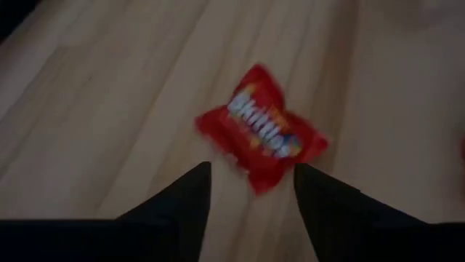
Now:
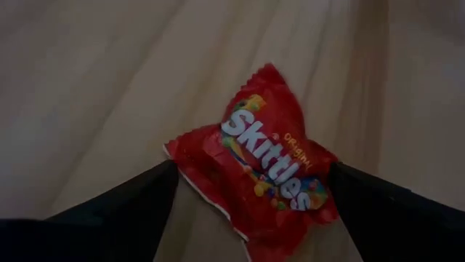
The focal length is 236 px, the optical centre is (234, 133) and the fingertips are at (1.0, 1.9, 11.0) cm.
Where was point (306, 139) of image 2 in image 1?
[285, 110]
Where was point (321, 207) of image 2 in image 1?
[297, 154]
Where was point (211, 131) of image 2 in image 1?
[221, 109]
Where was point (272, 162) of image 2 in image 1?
[261, 126]
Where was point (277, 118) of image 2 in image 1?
[264, 97]
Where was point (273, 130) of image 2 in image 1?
[262, 105]
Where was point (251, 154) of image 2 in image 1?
[247, 121]
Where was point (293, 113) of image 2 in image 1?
[275, 93]
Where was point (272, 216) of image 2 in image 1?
[264, 160]
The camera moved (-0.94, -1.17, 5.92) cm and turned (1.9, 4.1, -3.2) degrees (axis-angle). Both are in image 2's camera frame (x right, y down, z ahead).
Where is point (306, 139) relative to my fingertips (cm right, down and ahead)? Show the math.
Same point in image 1: (285, 110)
Lens distortion: small
Without the rotation = (285, 110) rotated by (-1.9, -4.1, 3.2) degrees = (268, 120)
Shift in x = 268 - 306 = -38 px
Pixels from centre = 268 - 234 = 34 px
Depth = (focal length * move right - pixels from centre * move ahead) / shift = (236 * (-0.94) - 34 * 5.92) / (-38) = (-221.84 - 201.28) / (-38) = -423.12 / (-38) = 11.1 cm
Right of the camera = (x - centre x) * depth / focal length = (306 - 234) * 11.1 / 236 = 3.4 cm
Down from the camera = (y - centre y) * depth / focal length = (139 - 133) * 11.1 / 236 = 0.3 cm
From the fingertips = (right, down, depth) - fingertips = (3.4, 0.3, 11.1) - (1.0, 1.9, 11.0) = (2.4, -1.6, 0.1) cm
Between the fingers? maybe
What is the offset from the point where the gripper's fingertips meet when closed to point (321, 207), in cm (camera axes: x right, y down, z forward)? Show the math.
Same point in image 1: (297, 154)
Lens distortion: small
Without the rotation = (297, 154) rotated by (-1.9, -4.1, 3.2) degrees = (278, 164)
Shift in x = 278 - 321 = -43 px
Pixels from centre = 278 - 234 = 44 px
Depth = (focal length * move right - pixels from centre * move ahead) / shift = (236 * (-0.94) - 44 * 5.92) / (-43) = (-221.84 - 260.48) / (-43) = -482.32 / (-43) = 11.2 cm
Right of the camera = (x - centre x) * depth / focal length = (321 - 234) * 11.2 / 236 = 4.1 cm
Down from the camera = (y - centre y) * depth / focal length = (207 - 133) * 11.2 / 236 = 3.5 cm
From the fingertips = (right, down, depth) - fingertips = (4.1, 3.5, 11.2) - (1.0, 1.9, 11.0) = (3.1, 1.6, 0.2) cm
Between the fingers? maybe
